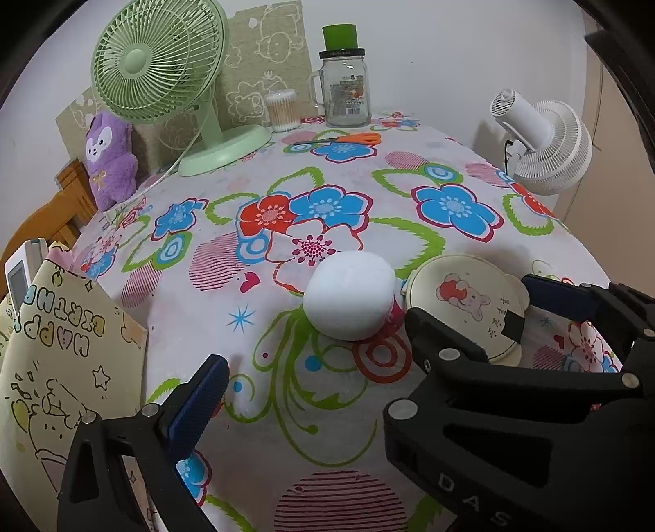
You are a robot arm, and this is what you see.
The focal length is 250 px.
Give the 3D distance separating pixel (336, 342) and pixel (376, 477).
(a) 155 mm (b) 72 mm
b

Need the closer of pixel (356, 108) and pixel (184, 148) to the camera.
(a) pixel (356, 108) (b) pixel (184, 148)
a

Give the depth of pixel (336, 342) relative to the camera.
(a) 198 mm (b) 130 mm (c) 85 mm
b

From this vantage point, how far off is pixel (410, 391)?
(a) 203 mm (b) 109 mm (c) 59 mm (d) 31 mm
b

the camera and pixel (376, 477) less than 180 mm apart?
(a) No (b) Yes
b

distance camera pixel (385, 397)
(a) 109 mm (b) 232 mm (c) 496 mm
a

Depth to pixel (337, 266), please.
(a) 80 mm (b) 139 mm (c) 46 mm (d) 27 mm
b

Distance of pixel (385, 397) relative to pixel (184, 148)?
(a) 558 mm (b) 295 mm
a

